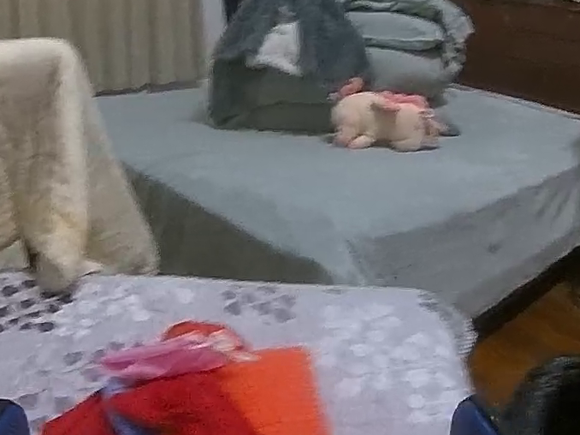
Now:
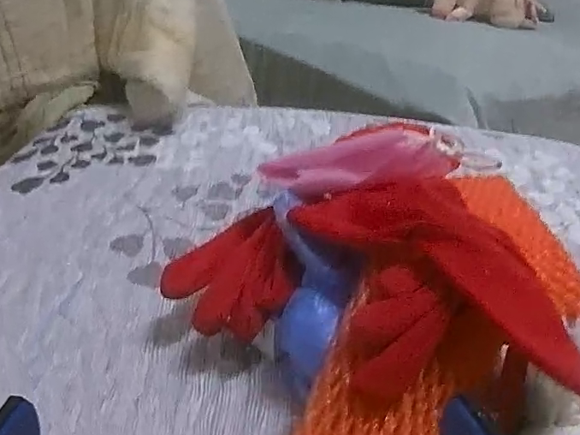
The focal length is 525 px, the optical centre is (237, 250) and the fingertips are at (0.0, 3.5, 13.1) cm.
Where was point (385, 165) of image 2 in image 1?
[176, 363]
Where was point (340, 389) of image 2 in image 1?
out of view
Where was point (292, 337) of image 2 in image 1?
out of view
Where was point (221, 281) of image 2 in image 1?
out of view
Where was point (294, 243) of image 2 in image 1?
[112, 419]
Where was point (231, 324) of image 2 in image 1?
out of view
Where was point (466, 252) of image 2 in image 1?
[207, 431]
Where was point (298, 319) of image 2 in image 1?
out of view
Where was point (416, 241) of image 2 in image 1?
[179, 423]
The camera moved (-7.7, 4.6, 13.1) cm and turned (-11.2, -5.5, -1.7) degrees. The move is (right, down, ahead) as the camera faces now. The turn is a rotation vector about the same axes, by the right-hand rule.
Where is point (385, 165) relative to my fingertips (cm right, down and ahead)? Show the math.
In image 1: (176, 363)
Lens distortion: small
Without the rotation = (176, 363) rotated by (11.2, 5.5, 1.7) degrees = (226, 257)
Shift in x = 226 - 385 = -159 px
Pixels from centre = 226 - 237 = -11 px
Depth = (focal length * move right - pixels from centre * move ahead) / shift = (525 * (-7.7) - (-11) * 13.1) / (-159) = (-4042.5 - (-144.1)) / (-159) = -3898.4 / (-159) = 24.5 cm
Right of the camera ~ 7.1 cm
Down from the camera ~ -4.1 cm
Offset = (right, down, depth) - fingertips = (7.1, -4.1, 24.5) - (0.0, 3.5, 13.1) = (7.1, -7.6, 11.4) cm
If I closed now, would that point be between the fingertips? no
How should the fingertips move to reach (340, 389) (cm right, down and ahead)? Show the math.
In image 1: out of view, so can't triangulate
Depth by eye ~ 19.8 cm
Right of the camera ~ 4.0 cm
Down from the camera ~ 5.4 cm
Offset = (right, down, depth) - fingertips = (4.0, 5.4, 19.8) - (0.0, 3.5, 13.1) = (4.0, 1.9, 6.7) cm
If I closed now, would that point be between the fingertips? no
